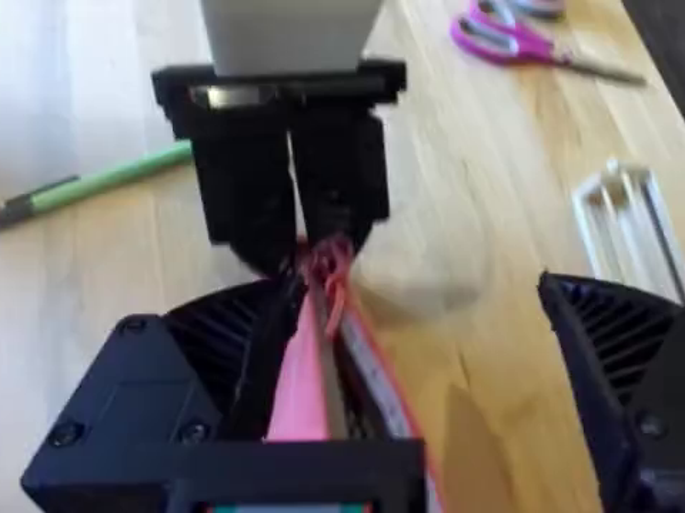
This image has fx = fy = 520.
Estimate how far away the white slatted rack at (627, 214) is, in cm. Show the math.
True size ≈ 6.6 cm
Edge pixels: (585, 250), (668, 224)
Size in pixels = √((668 − 585)² + (250 − 224)²) = 87 px
Depth = focal length × true size / size in pixels = 520 × 6.6 / 87 = 39.4 cm
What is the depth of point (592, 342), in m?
0.142
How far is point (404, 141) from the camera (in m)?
0.436
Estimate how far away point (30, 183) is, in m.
0.344
